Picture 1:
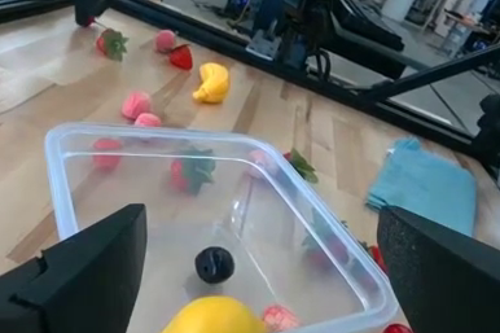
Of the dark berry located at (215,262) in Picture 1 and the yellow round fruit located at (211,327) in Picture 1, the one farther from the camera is the dark berry.
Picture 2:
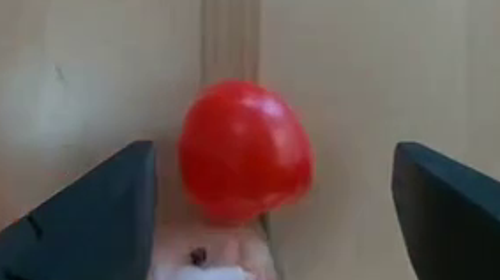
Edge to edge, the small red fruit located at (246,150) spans 2.6 cm.
